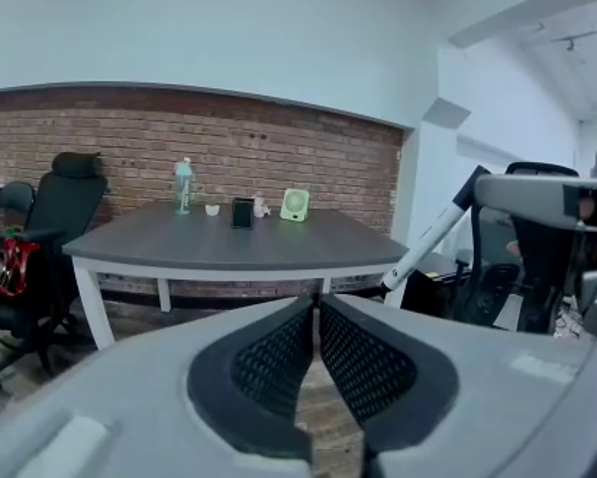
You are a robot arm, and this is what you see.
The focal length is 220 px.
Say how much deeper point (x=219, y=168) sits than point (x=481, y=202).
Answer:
1155 millimeters
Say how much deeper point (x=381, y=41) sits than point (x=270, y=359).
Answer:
980 millimeters
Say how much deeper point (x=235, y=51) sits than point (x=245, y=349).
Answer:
868 millimeters
